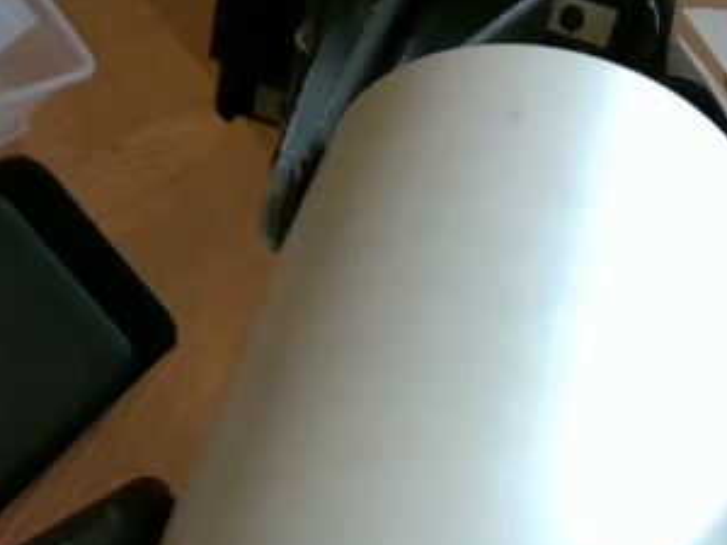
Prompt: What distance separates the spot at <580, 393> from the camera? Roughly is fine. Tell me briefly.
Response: Somewhere near 0.08 meters.

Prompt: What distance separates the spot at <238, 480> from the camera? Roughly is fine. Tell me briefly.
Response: Somewhere near 0.08 meters.

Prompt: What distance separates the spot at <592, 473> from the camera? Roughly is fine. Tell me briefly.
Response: Somewhere near 0.08 meters.

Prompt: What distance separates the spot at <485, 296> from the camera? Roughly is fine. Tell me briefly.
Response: Somewhere near 0.08 meters.

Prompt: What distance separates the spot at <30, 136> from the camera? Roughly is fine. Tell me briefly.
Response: Somewhere near 0.72 meters.

